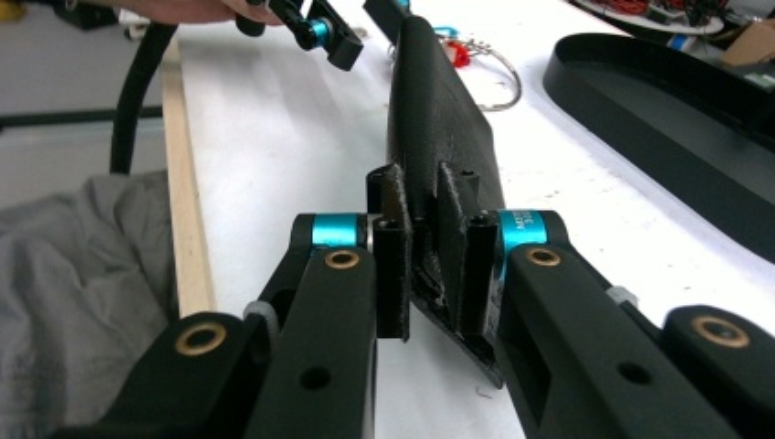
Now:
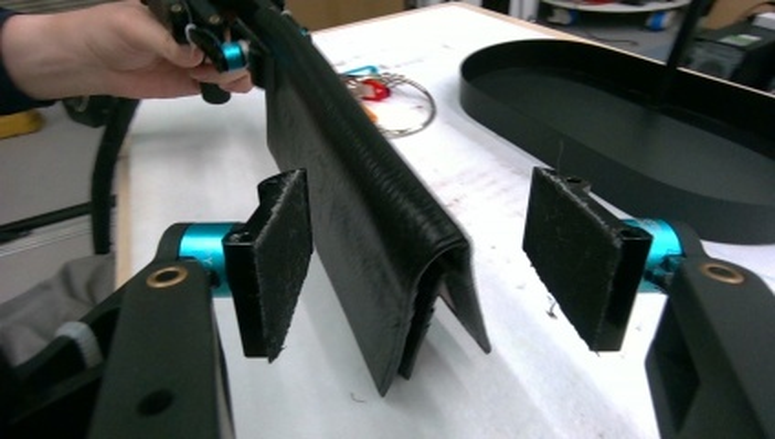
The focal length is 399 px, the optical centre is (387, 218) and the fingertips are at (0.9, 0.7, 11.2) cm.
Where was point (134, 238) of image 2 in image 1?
[198, 169]
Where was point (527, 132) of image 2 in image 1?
[625, 133]
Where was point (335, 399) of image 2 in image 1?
[457, 390]
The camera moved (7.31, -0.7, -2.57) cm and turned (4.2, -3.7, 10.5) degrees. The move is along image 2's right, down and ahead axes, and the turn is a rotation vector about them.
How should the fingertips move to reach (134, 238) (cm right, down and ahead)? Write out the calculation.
Same point in image 1: (198, 169)
Lens distortion: small
Without the rotation = (198, 169) rotated by (-4.2, 3.7, -10.5) degrees = (226, 231)
Parallax in x = 226 - 134 = 92 px
Pixels from centre = 226 - 387 = -161 px
Depth = (focal length * move right - pixels from centre * move ahead) / parallax = (399 * 7.31 - (-161) * (-2.57)) / 92 = (2916.69 - 413.77) / 92 = 2502.92 / 92 = 27.2 cm
Right of the camera ~ -17.4 cm
Down from the camera ~ 1.4 cm
Offset = (right, down, depth) - fingertips = (-17.4, 1.4, 27.2) - (0.9, 0.7, 11.2) = (-18.3, 0.7, 16.0) cm
Is that point where the fingertips would close? no
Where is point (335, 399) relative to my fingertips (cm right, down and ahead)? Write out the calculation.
Same point in image 1: (457, 390)
Lens distortion: small
Without the rotation = (457, 390) rotated by (-4.2, 3.7, -10.5) degrees = (521, 410)
Parallax in x = 521 - 335 = 186 px
Pixels from centre = 521 - 387 = 134 px
Depth = (focal length * move right - pixels from centre * move ahead) / parallax = (399 * 7.31 - 134 * (-2.57)) / 186 = (2916.69 - (-344.38)) / 186 = 3261.07 / 186 = 17.5 cm
Right of the camera = (x - centre x) * depth / focal length = (335 - 387) * 17.5 / 399 = -2.3 cm
Down from the camera = (y - centre y) * depth / focal length = (399 - 218) * 17.5 / 399 = 7.9 cm
Offset = (right, down, depth) - fingertips = (-2.3, 7.9, 17.5) - (0.9, 0.7, 11.2) = (-3.2, 7.2, 6.3) cm
Is that point where the fingertips would close? no
